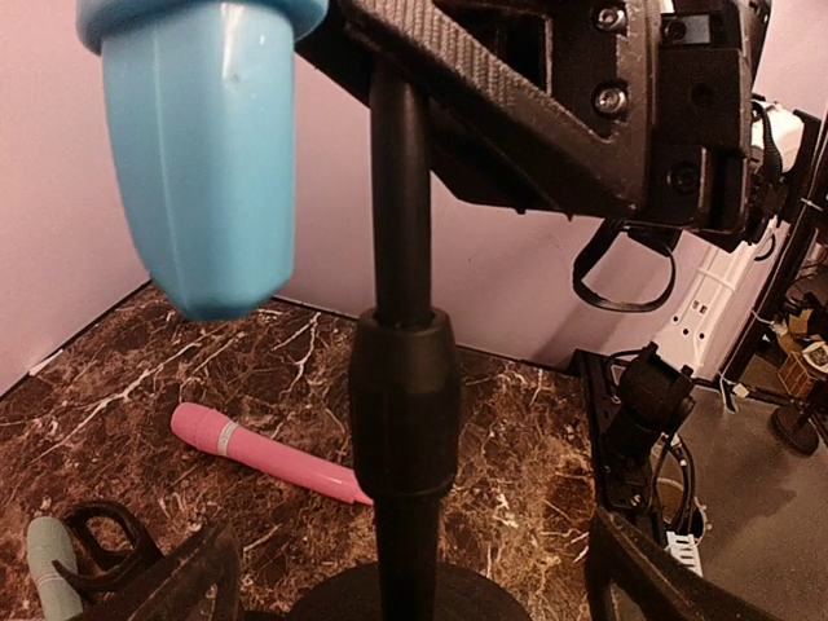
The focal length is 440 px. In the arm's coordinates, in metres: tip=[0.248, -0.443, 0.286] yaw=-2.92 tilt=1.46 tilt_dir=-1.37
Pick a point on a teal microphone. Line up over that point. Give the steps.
Teal microphone: at (47, 537)
Going straight down, the gripper lands at: (408, 563)
Offset right in the image ≈ -0.264 m
Offset up in the image ≈ 0.068 m
Image right, in the arm's axes = (cos(yaw), sin(yaw)) = (cos(-2.92), sin(-2.92)) = (-0.976, -0.220)
Image up, in the arm's axes = (-sin(yaw), cos(yaw)) = (0.220, -0.976)
Move = offset right × image right + offset up × image up = -0.264 × (-0.976, -0.220) + 0.068 × (0.220, -0.976) = (0.273, -0.008) m
Target = tip + move = (0.248, -0.443) + (0.273, -0.008) = (0.521, -0.451) m
Distance to move = √(0.273² + (-0.008)²) = 0.273 m
Already lined up (within 0.02 m)? 0.273 ≥ 0.02, so no
